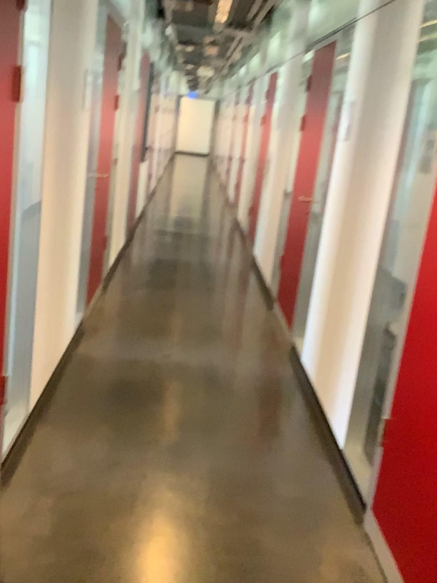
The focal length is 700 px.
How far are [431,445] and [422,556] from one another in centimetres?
35

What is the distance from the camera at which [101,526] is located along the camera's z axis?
259 centimetres

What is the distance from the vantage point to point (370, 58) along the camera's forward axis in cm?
380

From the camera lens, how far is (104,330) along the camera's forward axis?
4814mm

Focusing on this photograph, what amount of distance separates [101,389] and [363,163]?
1.83 metres

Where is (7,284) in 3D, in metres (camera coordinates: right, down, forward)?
(-0.77, -0.02, 2.52)

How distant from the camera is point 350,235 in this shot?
3.71m

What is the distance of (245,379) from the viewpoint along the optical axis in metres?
4.26

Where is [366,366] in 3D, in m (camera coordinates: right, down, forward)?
(0.68, 0.34, 3.25)

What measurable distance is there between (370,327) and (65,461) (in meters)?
1.49

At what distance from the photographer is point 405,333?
8.79ft

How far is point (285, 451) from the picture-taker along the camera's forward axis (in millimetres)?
3413

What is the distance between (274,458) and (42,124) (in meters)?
1.84

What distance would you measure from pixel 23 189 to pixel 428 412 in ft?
5.32

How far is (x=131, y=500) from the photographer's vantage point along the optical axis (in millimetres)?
2797

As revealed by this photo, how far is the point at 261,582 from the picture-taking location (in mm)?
2418

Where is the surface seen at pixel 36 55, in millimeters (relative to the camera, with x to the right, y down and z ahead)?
(-672, -870, 2554)
